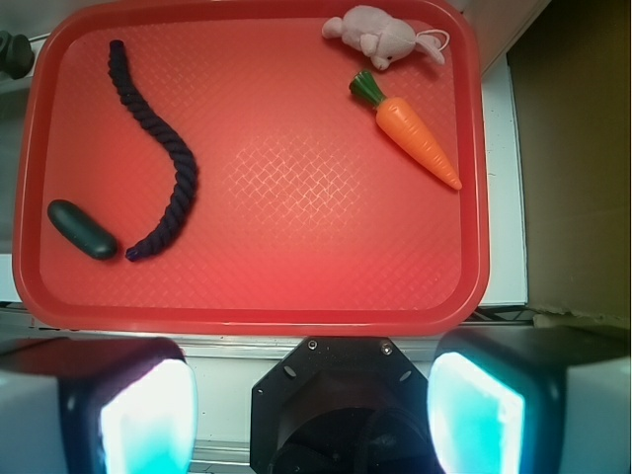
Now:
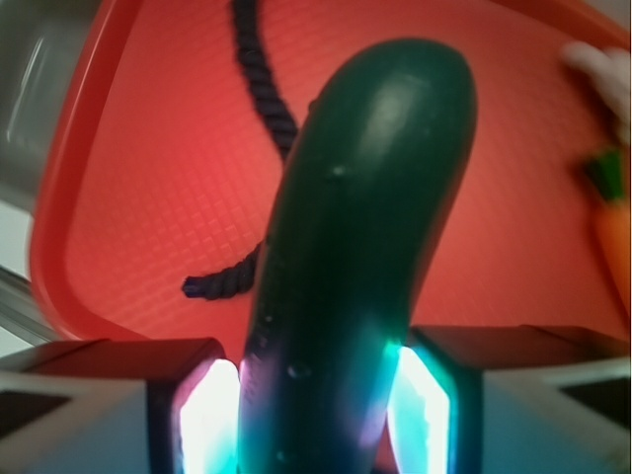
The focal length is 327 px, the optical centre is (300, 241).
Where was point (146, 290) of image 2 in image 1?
[103, 272]
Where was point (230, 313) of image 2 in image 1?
[165, 265]
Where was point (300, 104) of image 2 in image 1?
[171, 116]
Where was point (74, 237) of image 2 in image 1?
[44, 254]
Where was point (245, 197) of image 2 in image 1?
[153, 185]
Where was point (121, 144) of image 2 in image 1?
[63, 180]
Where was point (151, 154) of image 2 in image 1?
[84, 179]
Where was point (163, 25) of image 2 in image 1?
[72, 98]
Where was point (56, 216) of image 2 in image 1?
[28, 241]
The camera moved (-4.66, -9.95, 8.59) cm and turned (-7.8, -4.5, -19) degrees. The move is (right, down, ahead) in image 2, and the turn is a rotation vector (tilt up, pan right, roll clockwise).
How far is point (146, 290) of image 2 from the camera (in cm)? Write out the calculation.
Same point in image 1: (103, 272)
Lens distortion: small
With the camera's turn undone = (103, 272) rotated by (7.8, 4.5, 19) degrees = (142, 168)
Shift in y = 168 - 290 = -122 px
Pixels from centre = 168 - 241 = -73 px
Depth = (focal length * move down - pixels from centre * move ahead) / shift = (327 * (-9.95) - (-73) * 8.59) / (-122) = (-3253.65 - (-627.07)) / (-122) = -2626.58 / (-122) = 21.5 cm
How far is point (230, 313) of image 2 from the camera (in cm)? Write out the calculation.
Same point in image 1: (165, 265)
Lens distortion: small
With the camera's turn undone = (165, 265) rotated by (7.8, 4.5, 19) degrees = (200, 181)
Shift in y = 181 - 313 = -132 px
Pixels from centre = 181 - 241 = -60 px
Depth = (focal length * move down - pixels from centre * move ahead) / shift = (327 * (-9.95) - (-60) * 8.59) / (-132) = (-3253.65 - (-515.4)) / (-132) = -2738.25 / (-132) = 20.7 cm
